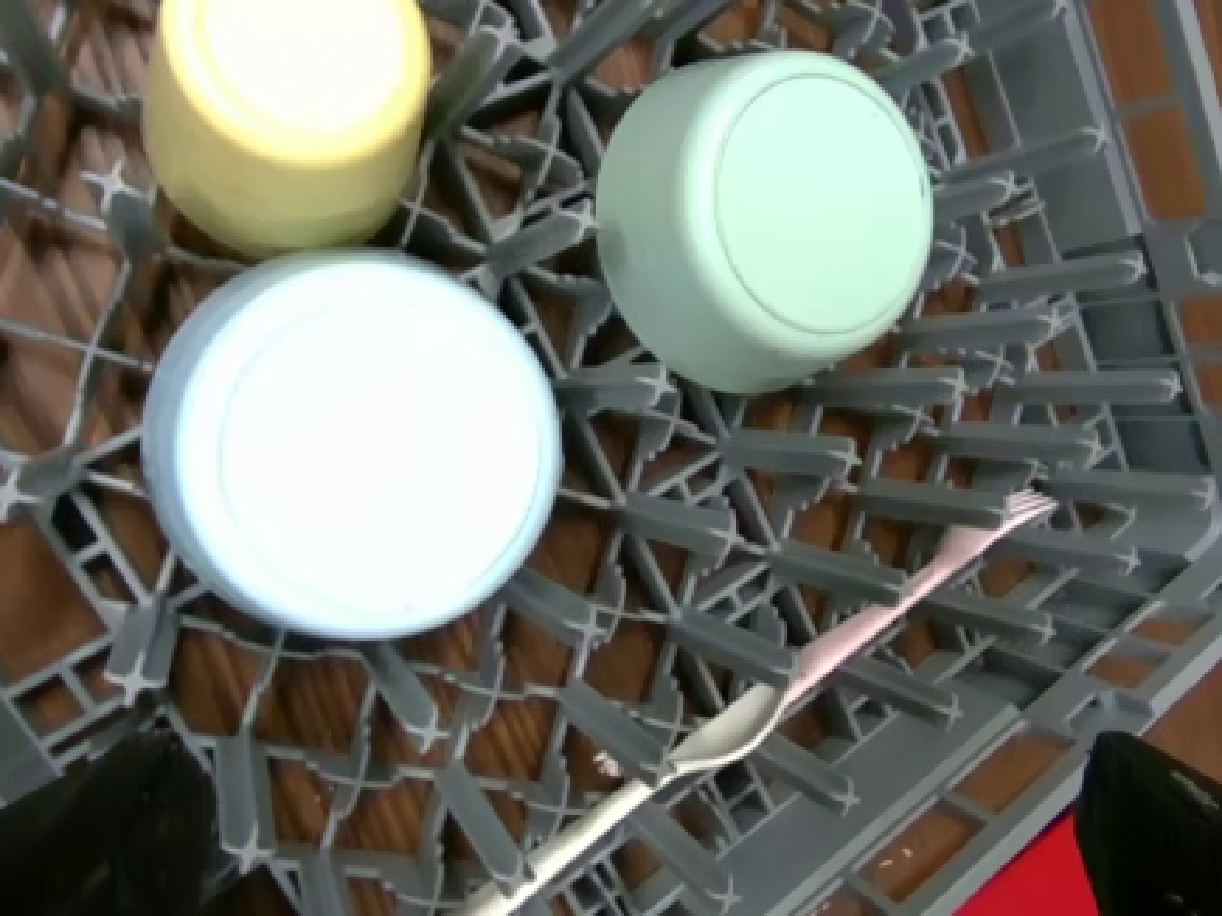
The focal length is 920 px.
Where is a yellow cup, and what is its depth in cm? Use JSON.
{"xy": [285, 96], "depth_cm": 21.5}
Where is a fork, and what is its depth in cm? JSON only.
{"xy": [757, 715], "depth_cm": 35.9}
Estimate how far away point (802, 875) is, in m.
0.35
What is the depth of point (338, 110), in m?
0.22
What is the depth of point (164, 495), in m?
0.22
